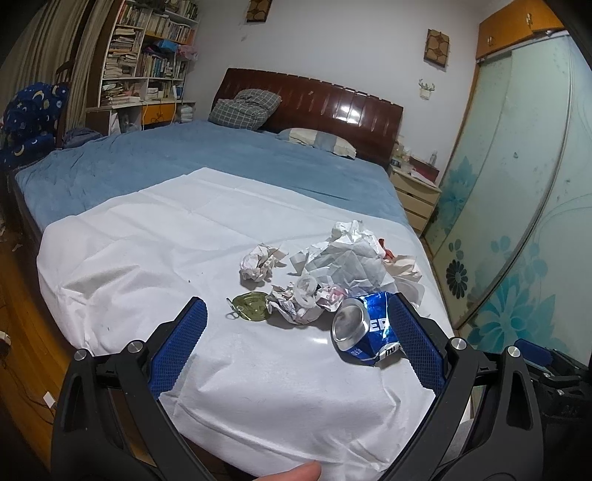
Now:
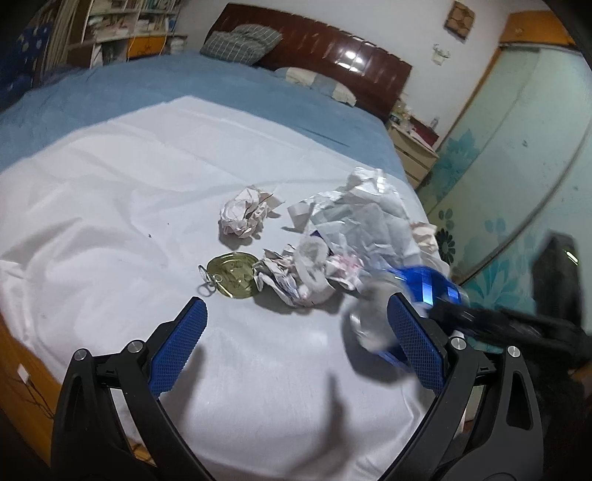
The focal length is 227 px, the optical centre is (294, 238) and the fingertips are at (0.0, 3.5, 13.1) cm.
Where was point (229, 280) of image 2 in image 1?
[249, 310]
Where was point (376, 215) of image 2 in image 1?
[353, 259]
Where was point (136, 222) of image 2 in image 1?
[178, 271]
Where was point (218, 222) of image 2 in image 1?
[239, 271]
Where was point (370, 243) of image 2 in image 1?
[350, 280]
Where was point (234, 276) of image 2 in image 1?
[252, 307]
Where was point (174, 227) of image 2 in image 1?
[206, 275]
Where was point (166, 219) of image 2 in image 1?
[199, 270]
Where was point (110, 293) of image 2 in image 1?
[162, 314]
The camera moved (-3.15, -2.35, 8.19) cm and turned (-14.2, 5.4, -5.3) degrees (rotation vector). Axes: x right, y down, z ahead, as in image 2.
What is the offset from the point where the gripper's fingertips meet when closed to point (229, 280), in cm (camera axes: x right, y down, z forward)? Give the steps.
In image 1: (249, 310)
Lens distortion: too large to triangulate
Depth by eye ≈ 18.5 cm
Right of the camera ≈ -5.5 cm
Down from the camera ≈ 3.5 cm
Offset = (right, down, depth) - fingertips = (-5.5, 3.5, 18.5) - (0.0, 3.5, 13.1) = (-5.5, 0.0, 5.4) cm
If I closed now, would that point be between the fingertips? no
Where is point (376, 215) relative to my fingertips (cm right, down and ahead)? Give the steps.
In image 1: (353, 259)
Lens distortion: too large to triangulate
Depth by eye ≈ 21.6 cm
Right of the camera ≈ 8.2 cm
Down from the camera ≈ -2.3 cm
Offset = (right, down, depth) - fingertips = (8.2, -2.3, 21.6) - (0.0, 3.5, 13.1) = (8.2, -5.8, 8.5) cm
If I closed now, would that point be between the fingertips? no
